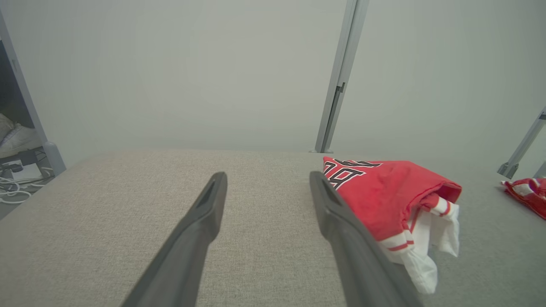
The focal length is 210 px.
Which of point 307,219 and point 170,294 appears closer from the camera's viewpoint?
point 170,294

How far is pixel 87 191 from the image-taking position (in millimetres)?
322

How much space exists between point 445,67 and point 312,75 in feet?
1.672

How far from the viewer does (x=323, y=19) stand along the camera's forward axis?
0.629 m

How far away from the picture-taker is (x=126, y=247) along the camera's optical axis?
0.781 ft

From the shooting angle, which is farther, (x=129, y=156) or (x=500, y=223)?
(x=129, y=156)

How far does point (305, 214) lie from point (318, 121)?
555 millimetres

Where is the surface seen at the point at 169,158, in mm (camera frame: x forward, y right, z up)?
(436, -217, 11)

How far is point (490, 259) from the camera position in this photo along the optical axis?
26.9 cm

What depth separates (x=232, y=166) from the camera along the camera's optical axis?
419 millimetres

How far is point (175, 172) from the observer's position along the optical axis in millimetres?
383

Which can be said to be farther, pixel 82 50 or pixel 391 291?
pixel 82 50

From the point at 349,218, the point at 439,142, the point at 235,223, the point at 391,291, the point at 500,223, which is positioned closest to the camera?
the point at 391,291

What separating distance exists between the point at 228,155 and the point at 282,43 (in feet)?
1.377

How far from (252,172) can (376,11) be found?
2.154 feet

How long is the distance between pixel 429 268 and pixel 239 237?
0.207m

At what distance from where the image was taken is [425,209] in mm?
220

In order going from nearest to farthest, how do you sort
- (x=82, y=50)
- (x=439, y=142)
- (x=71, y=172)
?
(x=71, y=172)
(x=82, y=50)
(x=439, y=142)

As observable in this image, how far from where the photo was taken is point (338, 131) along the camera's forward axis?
2.750ft

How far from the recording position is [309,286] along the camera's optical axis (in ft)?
0.723

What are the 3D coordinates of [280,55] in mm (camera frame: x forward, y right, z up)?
(665, 25, 347)

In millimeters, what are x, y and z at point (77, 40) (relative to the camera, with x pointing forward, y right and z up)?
(570, -564, 356)

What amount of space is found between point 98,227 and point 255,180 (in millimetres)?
230
